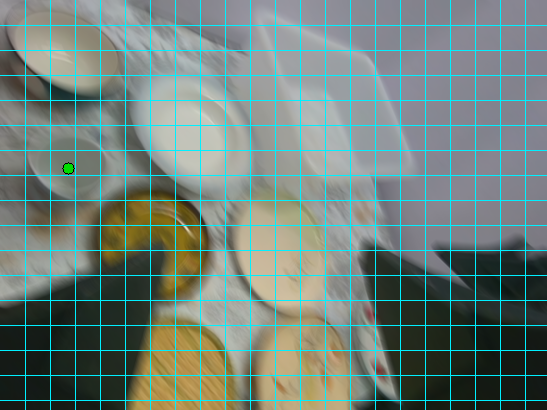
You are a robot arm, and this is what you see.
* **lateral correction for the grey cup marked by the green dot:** left
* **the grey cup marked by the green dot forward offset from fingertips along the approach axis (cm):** 17.3
